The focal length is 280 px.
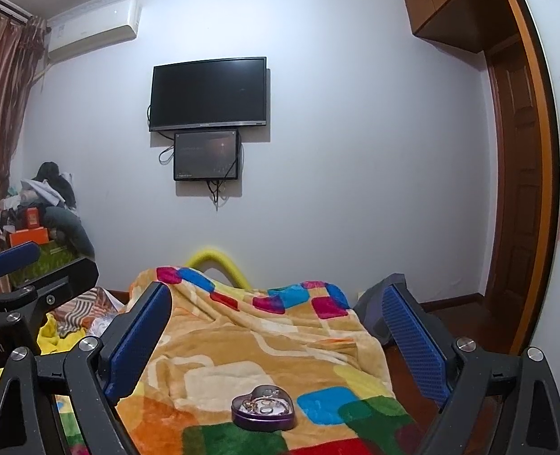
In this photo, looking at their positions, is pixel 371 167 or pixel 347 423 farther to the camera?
pixel 371 167

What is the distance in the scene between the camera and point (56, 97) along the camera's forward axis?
1.46 m

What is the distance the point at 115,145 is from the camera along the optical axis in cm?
155.0

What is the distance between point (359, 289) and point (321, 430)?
1.49 metres

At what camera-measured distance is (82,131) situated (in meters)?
1.52

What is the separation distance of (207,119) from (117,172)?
714 mm

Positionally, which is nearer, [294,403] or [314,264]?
[294,403]

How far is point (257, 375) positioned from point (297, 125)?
140.6 cm

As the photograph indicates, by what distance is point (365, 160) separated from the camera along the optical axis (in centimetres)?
161.8

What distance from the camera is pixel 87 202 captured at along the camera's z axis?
63.11 inches

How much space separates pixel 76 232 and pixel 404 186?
7.155 ft

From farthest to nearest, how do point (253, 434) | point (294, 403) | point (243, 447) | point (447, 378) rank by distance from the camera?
1. point (294, 403)
2. point (253, 434)
3. point (243, 447)
4. point (447, 378)

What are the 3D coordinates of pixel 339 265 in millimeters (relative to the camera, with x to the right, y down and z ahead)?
(377, 242, 1722)

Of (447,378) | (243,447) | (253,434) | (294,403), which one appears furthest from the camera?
(294,403)

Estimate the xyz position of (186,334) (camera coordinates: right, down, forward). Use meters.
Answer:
(-0.220, 0.259, 0.605)

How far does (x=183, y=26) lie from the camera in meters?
1.43

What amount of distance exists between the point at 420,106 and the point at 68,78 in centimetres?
260.9

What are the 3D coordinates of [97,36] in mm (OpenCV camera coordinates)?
(-1299, -1342, 1300)

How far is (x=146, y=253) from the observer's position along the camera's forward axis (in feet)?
5.49

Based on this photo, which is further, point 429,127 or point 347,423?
point 429,127

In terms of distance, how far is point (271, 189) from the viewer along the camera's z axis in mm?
1632

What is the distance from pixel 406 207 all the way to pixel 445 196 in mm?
335

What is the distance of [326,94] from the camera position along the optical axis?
154.5cm
